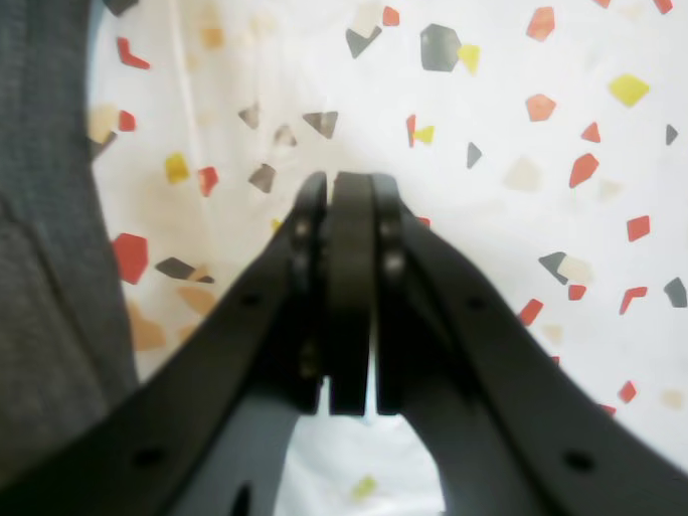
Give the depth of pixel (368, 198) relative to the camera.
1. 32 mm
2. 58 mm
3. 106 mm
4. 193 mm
3. 106 mm
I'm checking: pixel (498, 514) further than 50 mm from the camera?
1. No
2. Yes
2. Yes
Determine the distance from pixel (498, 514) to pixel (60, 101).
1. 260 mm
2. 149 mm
2. 149 mm
